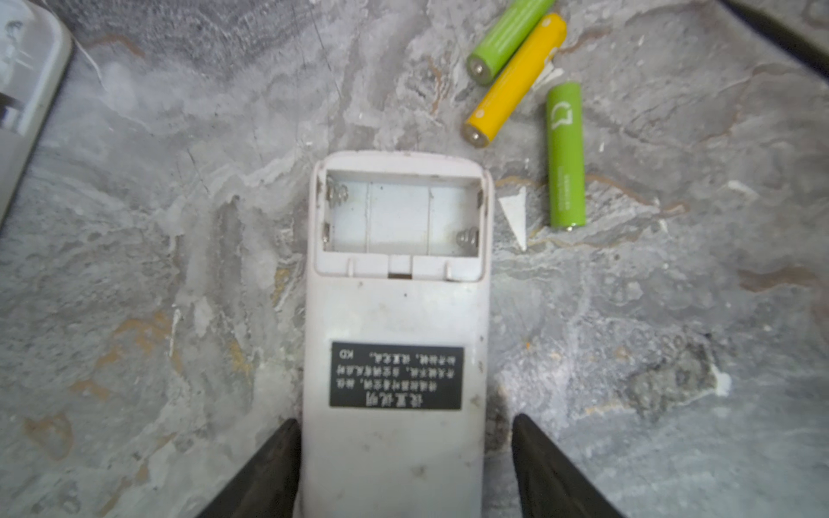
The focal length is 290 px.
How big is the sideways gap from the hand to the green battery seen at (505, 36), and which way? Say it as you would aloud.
Right: thirty-three millimetres
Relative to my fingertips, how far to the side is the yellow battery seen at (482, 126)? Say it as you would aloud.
Right: twenty-five millimetres
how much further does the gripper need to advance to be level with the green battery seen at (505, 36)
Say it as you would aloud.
Fifty millimetres
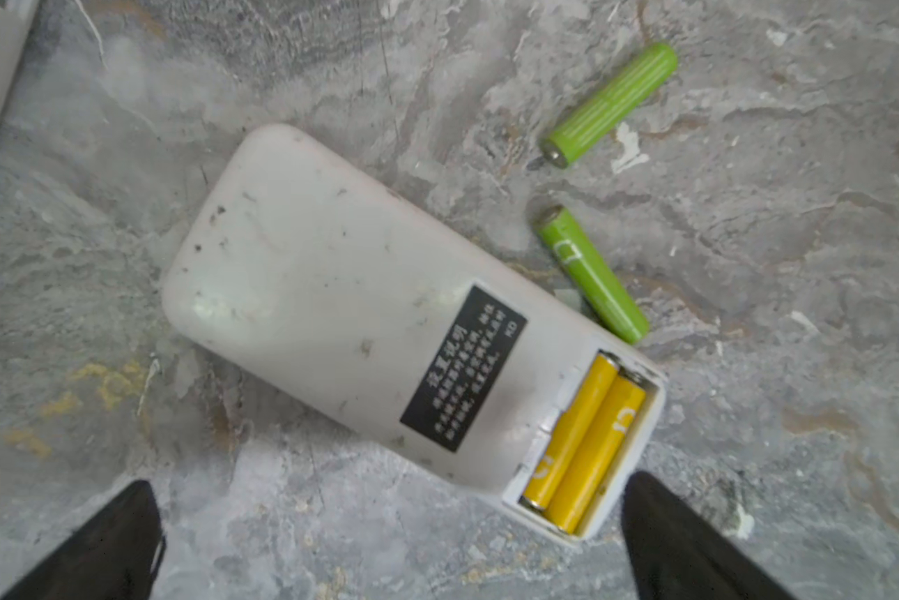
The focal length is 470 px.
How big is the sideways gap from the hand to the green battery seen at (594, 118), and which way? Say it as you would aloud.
Right: fifty-nine millimetres
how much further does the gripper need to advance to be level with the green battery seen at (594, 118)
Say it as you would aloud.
Sixty-seven millimetres
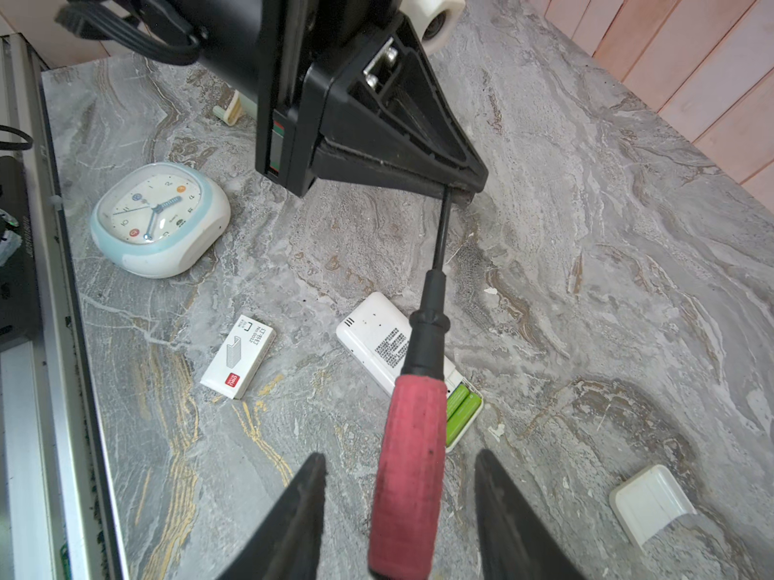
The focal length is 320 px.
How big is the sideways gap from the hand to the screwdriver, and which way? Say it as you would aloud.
Right: four millimetres
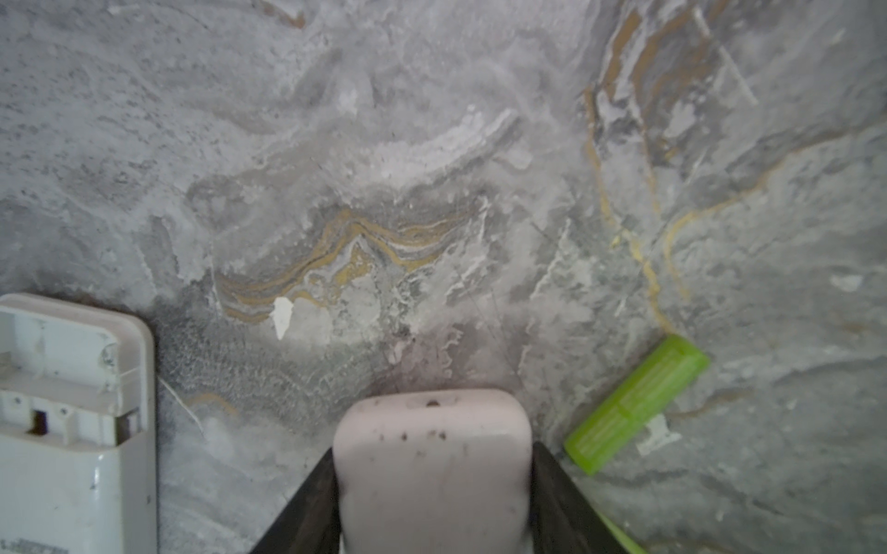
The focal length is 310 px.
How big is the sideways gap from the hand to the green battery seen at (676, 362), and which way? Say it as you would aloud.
Right: sixty-three millimetres
